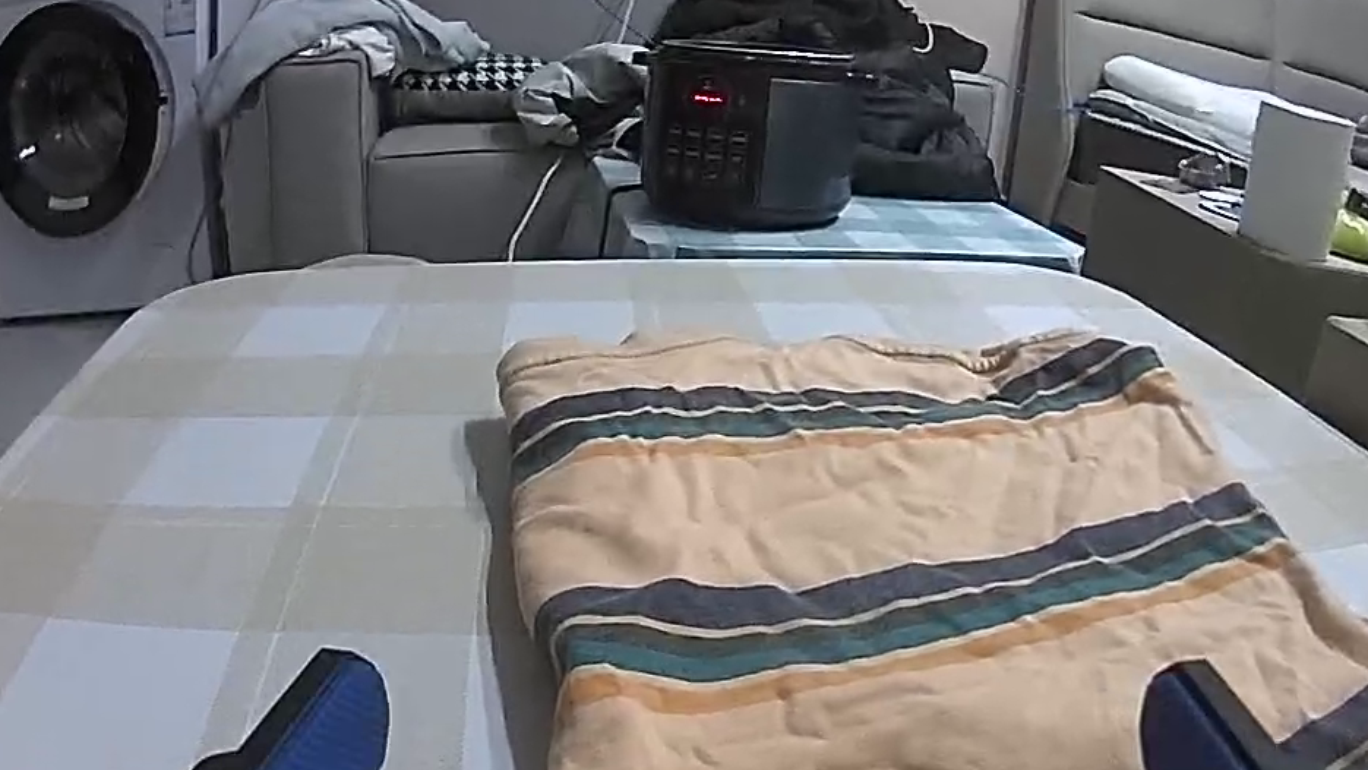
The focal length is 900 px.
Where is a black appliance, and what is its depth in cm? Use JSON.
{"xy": [748, 129], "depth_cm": 117.1}
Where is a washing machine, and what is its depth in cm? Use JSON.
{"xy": [89, 30], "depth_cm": 154.5}
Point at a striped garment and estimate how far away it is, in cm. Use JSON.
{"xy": [853, 612], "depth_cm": 25.3}
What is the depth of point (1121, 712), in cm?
22.3
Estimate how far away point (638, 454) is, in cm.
31.2
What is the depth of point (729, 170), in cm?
120.6
